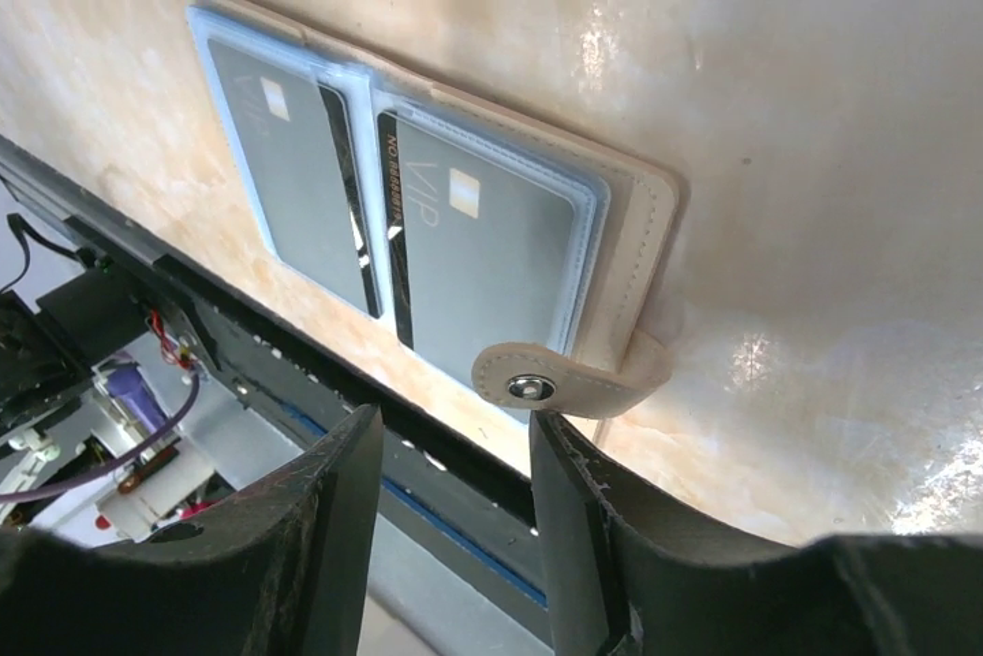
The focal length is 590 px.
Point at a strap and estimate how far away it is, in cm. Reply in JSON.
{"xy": [524, 376], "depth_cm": 13.0}
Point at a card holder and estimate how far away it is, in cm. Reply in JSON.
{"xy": [589, 379], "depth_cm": 12.7}
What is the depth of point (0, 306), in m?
0.394
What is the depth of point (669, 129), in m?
0.103
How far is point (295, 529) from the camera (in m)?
0.074
